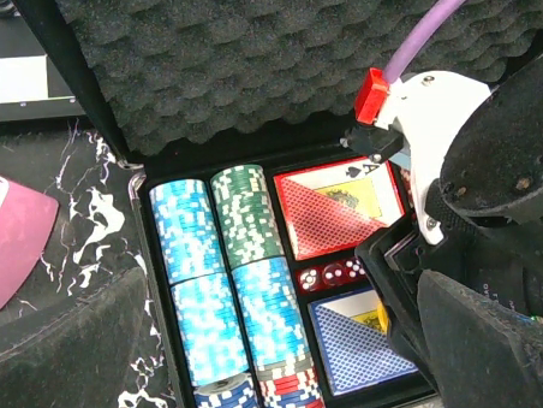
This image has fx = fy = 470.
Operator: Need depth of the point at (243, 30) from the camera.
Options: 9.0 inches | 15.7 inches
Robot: 9.0 inches
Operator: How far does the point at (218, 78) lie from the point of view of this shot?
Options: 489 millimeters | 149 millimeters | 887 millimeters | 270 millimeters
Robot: 270 millimeters
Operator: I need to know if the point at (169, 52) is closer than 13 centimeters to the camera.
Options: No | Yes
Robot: No
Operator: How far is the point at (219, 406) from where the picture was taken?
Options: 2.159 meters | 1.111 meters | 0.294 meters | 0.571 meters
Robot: 0.294 meters
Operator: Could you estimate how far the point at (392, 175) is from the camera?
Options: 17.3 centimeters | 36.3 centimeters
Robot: 36.3 centimeters
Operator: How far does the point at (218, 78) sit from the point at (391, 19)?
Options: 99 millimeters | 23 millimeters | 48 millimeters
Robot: 99 millimeters
